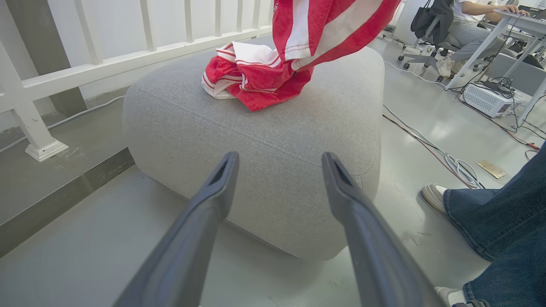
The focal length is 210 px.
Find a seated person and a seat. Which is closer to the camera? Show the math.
Seated person: at (469, 26), depth ≈ 179.2 cm
Seat: at (264, 144), depth ≈ 34.1 cm
Comparison: 34.1 < 179.2
Closer to the camera: seat
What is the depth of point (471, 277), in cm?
54.5
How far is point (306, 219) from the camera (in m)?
0.348
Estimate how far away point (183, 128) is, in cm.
37.3
